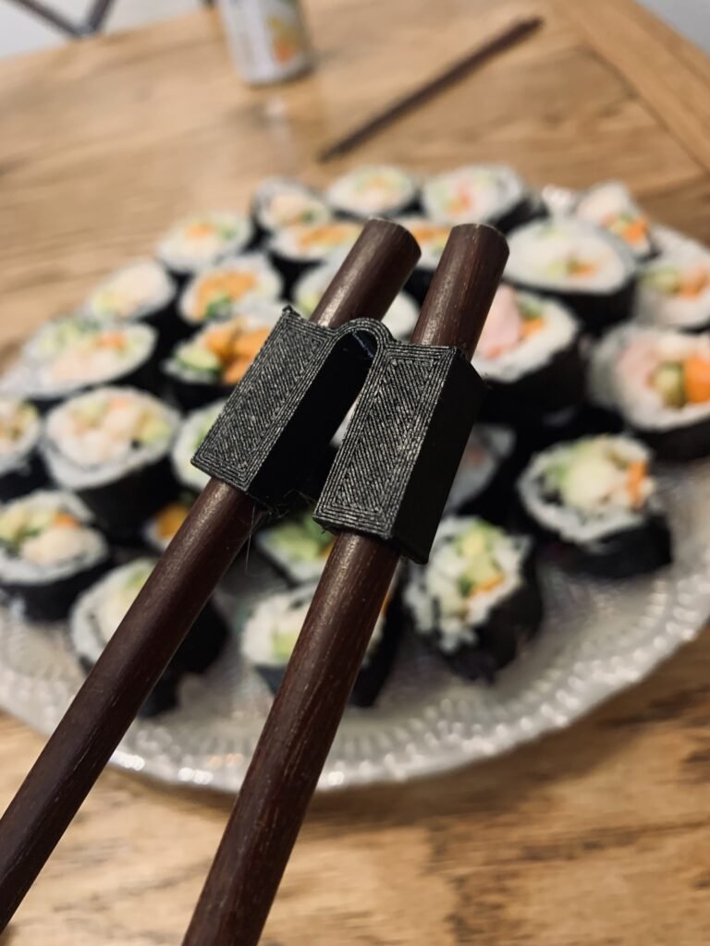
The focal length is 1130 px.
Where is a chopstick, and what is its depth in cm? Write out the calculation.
Pixel: (432, 86)
Edges: (318, 160), (542, 18)
Size in pixels = √((542 − 318)² + (160 − 18)²) = 265 px
Actual size ≈ 14.0 cm
Distance = focal length × actual size / size in pixels = 1130 × 14.0 / 265 = 59.7 cm
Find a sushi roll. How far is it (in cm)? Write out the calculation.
Pixel: (474, 596)
Edges: (472, 516), (478, 677)
Size in pixels = √((478 − 472)² + (677 − 516)²) = 161 px
Actual size ≈ 5.0 cm
Distance = focal length × actual size / size in pixels = 1130 × 5.0 / 161 = 35.1 cm
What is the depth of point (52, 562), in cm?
39.8
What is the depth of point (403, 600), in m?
0.364
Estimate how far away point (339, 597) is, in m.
0.233
